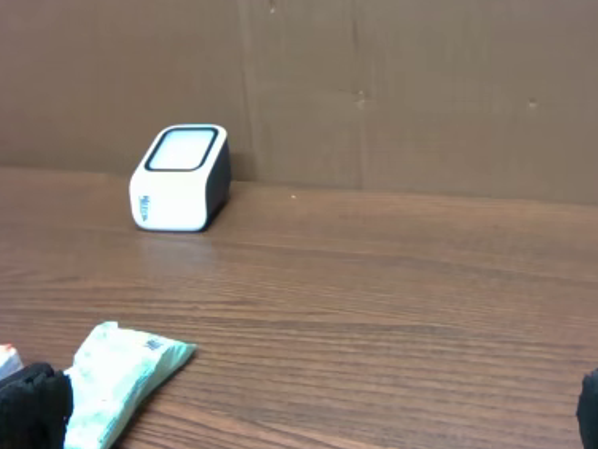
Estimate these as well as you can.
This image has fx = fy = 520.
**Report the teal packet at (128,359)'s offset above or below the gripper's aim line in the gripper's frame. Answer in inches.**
down by 6.6

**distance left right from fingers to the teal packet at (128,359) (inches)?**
left by 5.5

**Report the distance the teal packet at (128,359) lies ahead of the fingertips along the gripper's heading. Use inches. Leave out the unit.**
7.8

